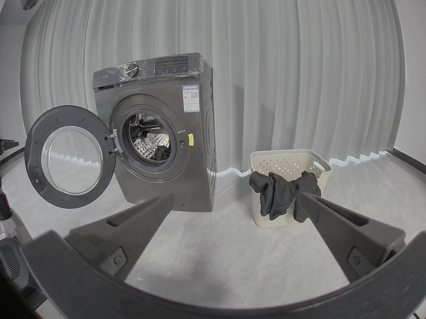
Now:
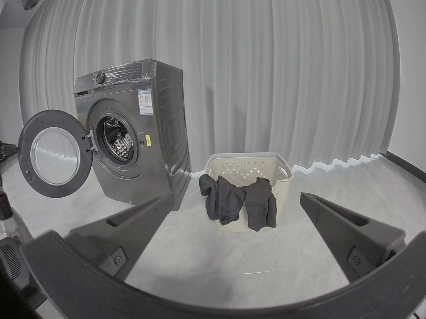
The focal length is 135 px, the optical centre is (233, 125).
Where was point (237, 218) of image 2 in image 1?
[285, 212]
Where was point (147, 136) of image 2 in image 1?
[190, 134]
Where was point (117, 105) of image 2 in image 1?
[153, 102]
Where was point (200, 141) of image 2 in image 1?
[226, 140]
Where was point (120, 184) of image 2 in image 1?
[148, 188]
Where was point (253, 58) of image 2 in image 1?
[282, 59]
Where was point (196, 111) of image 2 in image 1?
[224, 110]
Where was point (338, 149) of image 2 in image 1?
[351, 146]
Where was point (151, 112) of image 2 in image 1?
[197, 109]
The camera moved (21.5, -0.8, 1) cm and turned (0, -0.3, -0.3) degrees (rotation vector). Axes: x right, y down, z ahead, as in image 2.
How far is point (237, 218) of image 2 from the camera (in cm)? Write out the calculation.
Same point in image 1: (285, 212)
Lens distortion: too large to triangulate
Estimated depth ≈ 50.0 cm
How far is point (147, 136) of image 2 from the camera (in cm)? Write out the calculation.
Same point in image 1: (190, 134)
Lens distortion: too large to triangulate
Estimated depth ≈ 56.4 cm
